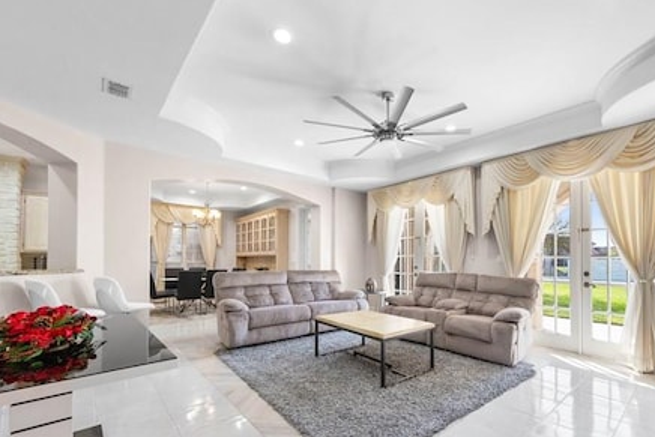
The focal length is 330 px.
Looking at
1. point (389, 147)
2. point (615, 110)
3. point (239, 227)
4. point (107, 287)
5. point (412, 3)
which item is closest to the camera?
point (412, 3)

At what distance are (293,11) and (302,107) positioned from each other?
5.14 ft

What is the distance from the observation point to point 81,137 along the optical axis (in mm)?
4590

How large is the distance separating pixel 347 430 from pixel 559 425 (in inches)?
58.3

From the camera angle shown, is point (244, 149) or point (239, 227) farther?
point (239, 227)

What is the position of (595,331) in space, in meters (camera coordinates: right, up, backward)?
(3.24, -1.36, -3.31)

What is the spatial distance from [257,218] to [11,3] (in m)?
7.32

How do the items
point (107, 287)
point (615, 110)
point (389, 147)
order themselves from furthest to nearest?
1. point (389, 147)
2. point (107, 287)
3. point (615, 110)

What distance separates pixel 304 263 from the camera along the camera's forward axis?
8.43 m

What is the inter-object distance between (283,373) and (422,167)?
395 cm

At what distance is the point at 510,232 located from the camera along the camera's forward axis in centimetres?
424

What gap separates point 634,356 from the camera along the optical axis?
2.79 m

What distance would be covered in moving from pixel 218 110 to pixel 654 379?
18.3 ft

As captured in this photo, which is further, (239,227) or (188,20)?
(239,227)

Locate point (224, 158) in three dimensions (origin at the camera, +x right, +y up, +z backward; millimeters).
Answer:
(-1447, 844, -5472)

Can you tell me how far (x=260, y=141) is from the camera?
5515 millimetres

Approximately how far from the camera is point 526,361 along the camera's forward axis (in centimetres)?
321

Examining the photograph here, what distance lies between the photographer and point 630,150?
3.05 metres

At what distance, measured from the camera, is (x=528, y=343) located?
3299mm

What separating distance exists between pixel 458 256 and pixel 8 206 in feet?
22.6

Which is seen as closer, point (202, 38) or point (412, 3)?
point (412, 3)

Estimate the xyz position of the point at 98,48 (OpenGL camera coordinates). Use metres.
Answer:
(-1.54, 1.15, -2.79)

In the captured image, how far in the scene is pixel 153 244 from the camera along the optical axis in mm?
9323
